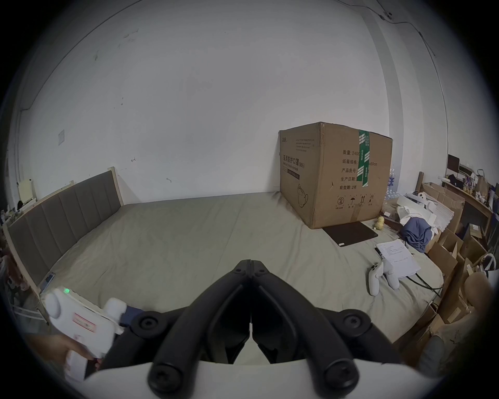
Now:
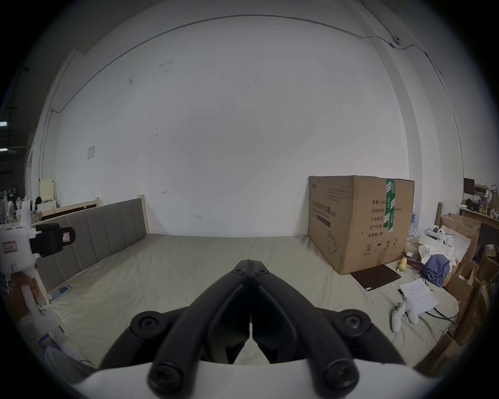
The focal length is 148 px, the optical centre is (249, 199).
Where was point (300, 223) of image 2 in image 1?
[272, 178]
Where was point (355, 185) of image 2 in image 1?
[321, 131]
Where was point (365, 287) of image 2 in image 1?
[337, 243]
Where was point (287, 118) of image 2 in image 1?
[255, 73]
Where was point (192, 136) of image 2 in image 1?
[157, 98]
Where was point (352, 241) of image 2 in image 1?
[322, 192]
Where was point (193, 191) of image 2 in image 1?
[161, 154]
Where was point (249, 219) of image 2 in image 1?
[219, 177]
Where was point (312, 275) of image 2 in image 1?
[280, 229]
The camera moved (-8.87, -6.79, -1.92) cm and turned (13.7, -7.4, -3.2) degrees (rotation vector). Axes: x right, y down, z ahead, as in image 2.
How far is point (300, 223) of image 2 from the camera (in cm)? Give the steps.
Match in image 1: (272, 178)
Lens distortion: small
Without the rotation = (272, 178) rotated by (-13.7, 7.4, 3.2) degrees = (292, 215)
Parallax in x = 292 - 300 = -8 px, too small to triangulate
Depth: about 120.4 cm
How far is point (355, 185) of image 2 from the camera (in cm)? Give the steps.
Match in image 1: (321, 131)
Lens distortion: too large to triangulate
Depth: about 53.9 cm
